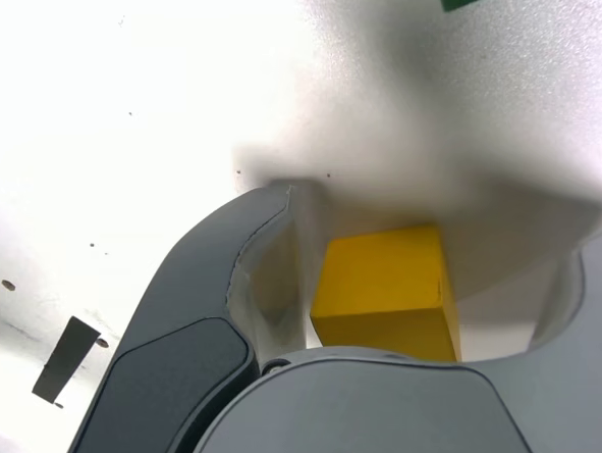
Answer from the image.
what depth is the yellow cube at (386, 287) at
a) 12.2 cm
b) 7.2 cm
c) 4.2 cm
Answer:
a) 12.2 cm
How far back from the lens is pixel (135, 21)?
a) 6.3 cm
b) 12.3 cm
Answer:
b) 12.3 cm
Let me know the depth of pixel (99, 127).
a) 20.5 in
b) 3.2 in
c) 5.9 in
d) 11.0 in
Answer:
c) 5.9 in
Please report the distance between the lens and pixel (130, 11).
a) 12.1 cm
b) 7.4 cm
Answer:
a) 12.1 cm
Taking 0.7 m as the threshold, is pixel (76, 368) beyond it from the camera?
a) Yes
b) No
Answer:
b) No
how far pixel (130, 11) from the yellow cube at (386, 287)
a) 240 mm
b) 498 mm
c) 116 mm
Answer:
c) 116 mm
